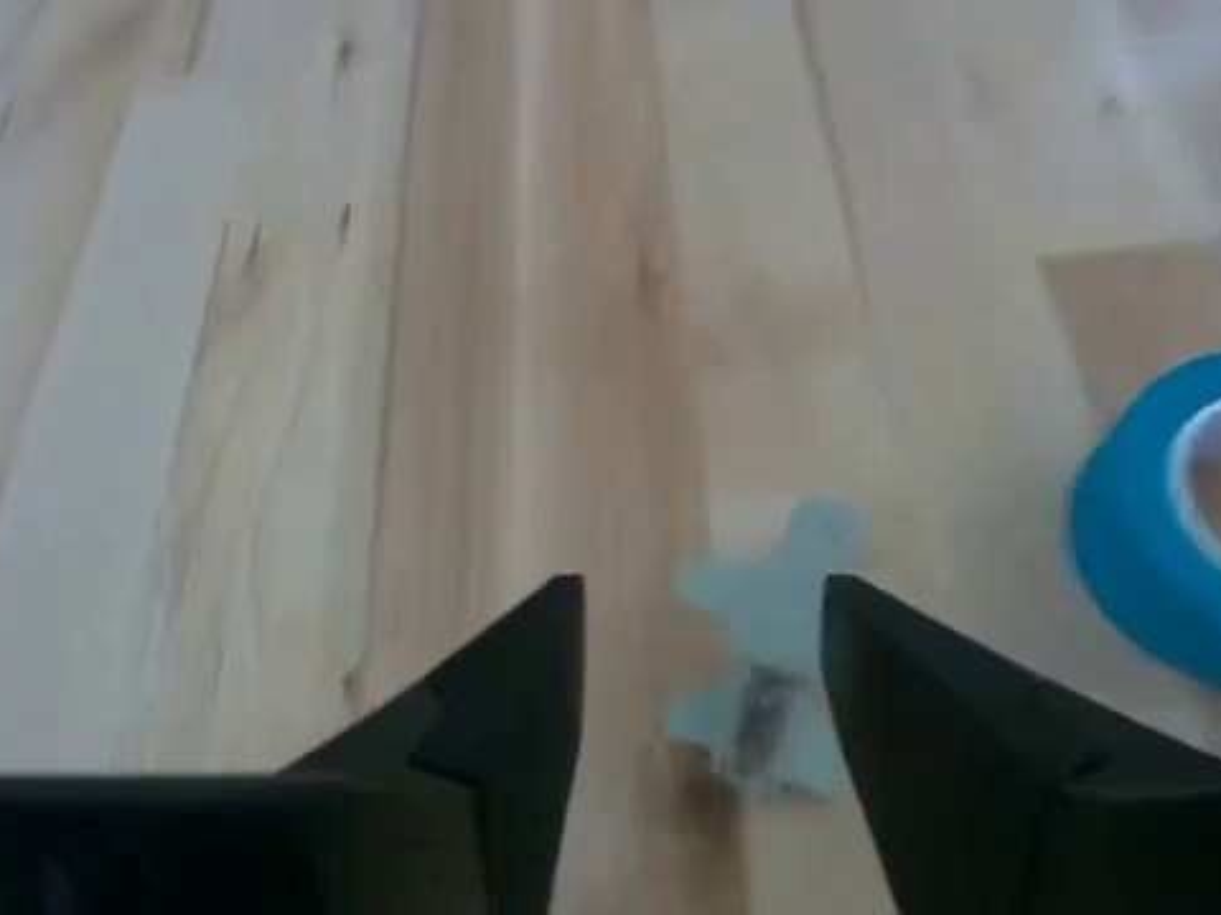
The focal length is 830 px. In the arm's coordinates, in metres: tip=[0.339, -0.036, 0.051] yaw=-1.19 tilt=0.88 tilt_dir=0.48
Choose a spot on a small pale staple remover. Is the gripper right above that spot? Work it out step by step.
Small pale staple remover: at (756, 646)
Spot straight below the gripper: (726, 718)
Error right in the picture ~ 0.007 m
Error up in the picture ~ 0.011 m
Picture right, in the arm's axes = (cos(yaw), sin(yaw)) = (cos(-1.19), sin(-1.19)) = (0.372, -0.928)
Picture up, in the arm's axes = (-sin(yaw), cos(yaw)) = (0.928, 0.372)
Move = error right * picture right + error up * picture up = 0.007 * (0.372, -0.928) + 0.011 * (0.928, 0.372) = (0.013, -0.002) m
New position = tip + move = (0.339, -0.036) + (0.013, -0.002) = (0.352, -0.038) m
Distance to move = sqrt(0.013**2 + (-0.002)**2) = 0.013 m
Lined up (within 0.02 m)? 0.013 < 0.02, so yes
